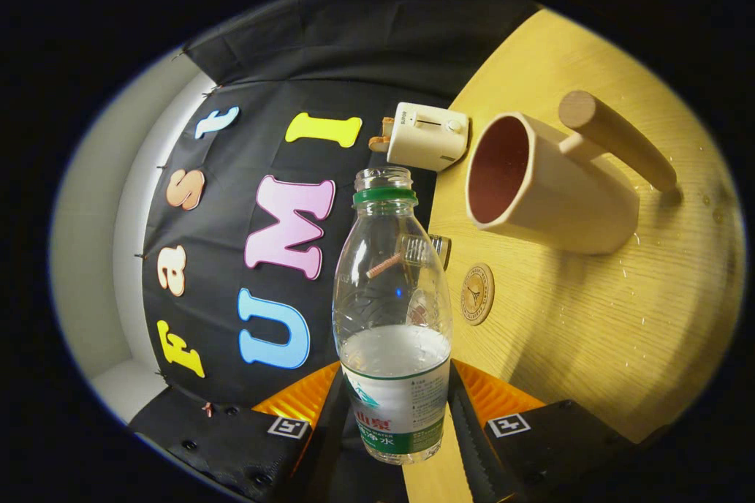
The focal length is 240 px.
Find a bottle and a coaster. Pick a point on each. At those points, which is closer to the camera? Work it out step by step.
Bottle: pixel (393, 314), depth ≈ 10.2 cm
Coaster: pixel (476, 293), depth ≈ 35.8 cm
Comparison: 10.2 < 35.8
Closer: bottle
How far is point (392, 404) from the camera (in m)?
0.10
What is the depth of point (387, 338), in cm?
10.1
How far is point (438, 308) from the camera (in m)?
0.11
